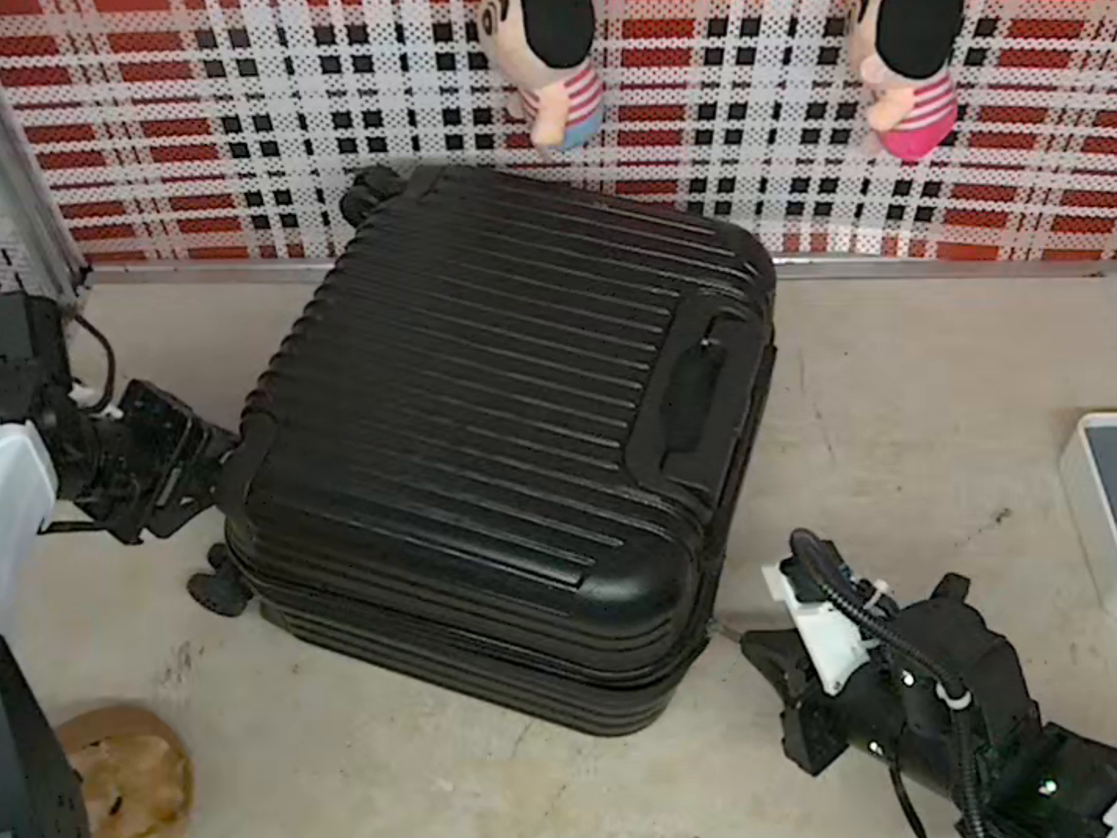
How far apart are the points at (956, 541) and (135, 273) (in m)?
0.91
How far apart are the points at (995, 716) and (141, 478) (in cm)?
55.4
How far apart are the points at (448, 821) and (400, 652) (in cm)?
13.2
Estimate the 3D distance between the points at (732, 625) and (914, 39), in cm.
51.8
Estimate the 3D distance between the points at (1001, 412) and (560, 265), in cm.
47.5
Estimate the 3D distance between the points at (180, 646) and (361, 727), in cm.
17.5
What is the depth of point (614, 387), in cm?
86.9
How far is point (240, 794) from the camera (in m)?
0.90
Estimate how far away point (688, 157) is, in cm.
120.2
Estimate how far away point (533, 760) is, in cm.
90.0
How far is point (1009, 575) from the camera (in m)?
1.00
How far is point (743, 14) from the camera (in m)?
1.06
